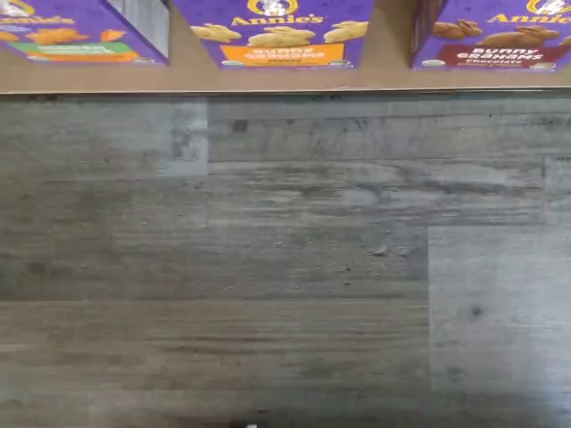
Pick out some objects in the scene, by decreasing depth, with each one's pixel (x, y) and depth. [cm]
- brown cardboard sheet: [385, 63], 53.4 cm
- purple snack box: [39, 31], 43.6 cm
- purple snack box: [235, 34], 42.7 cm
- purple snack box: [508, 35], 41.9 cm

